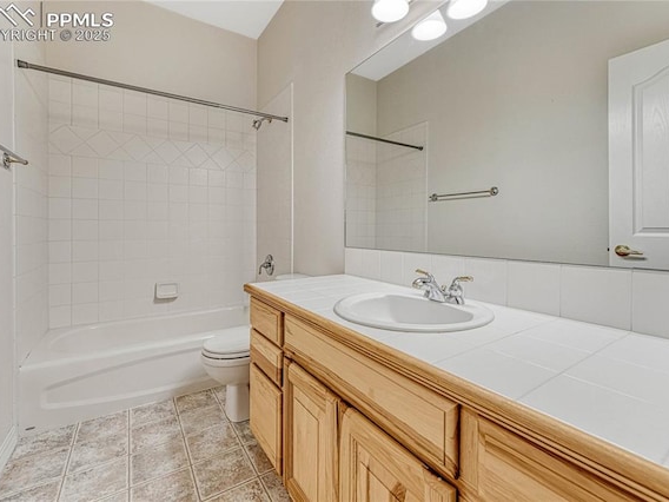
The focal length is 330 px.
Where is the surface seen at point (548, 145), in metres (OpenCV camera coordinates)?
(0.64, -0.31, 0.96)

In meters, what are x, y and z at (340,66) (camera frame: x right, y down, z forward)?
(0.04, -1.01, 1.81)

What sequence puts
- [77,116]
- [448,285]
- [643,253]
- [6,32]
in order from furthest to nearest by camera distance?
[77,116] > [6,32] > [448,285] > [643,253]

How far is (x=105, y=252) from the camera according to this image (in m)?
2.45

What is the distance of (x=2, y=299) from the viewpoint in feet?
4.91

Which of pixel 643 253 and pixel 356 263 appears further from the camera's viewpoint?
pixel 356 263

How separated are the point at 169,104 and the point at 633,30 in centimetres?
281

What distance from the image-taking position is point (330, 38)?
6.22ft

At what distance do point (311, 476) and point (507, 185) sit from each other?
3.63 ft

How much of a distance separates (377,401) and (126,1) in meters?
3.18

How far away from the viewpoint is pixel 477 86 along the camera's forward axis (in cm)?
117

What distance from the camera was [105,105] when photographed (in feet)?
7.98

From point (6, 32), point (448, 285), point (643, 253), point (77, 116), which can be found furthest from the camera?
point (77, 116)

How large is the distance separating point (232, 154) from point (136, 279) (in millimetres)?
1285

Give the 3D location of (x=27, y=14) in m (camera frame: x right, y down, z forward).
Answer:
(-1.72, -1.33, 1.90)

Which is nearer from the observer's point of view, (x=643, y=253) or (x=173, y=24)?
(x=643, y=253)

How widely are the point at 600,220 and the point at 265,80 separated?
2.71 metres

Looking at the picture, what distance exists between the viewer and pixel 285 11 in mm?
2401

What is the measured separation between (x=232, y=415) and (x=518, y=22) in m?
2.13

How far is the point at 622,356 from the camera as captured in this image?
628mm

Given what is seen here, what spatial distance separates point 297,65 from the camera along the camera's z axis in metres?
2.26

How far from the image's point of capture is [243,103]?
2980 mm

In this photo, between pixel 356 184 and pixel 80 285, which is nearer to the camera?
pixel 356 184
